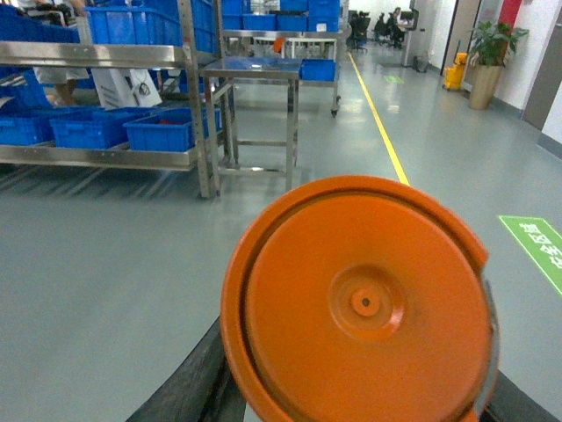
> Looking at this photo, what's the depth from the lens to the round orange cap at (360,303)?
6.7 centimetres.
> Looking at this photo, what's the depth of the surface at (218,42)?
235.6 centimetres.
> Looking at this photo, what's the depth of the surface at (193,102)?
191.2 centimetres.
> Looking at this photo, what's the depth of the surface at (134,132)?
196.7 centimetres.
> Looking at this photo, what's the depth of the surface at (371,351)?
6.7 centimetres.
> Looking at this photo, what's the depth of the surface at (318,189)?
6.6 centimetres.
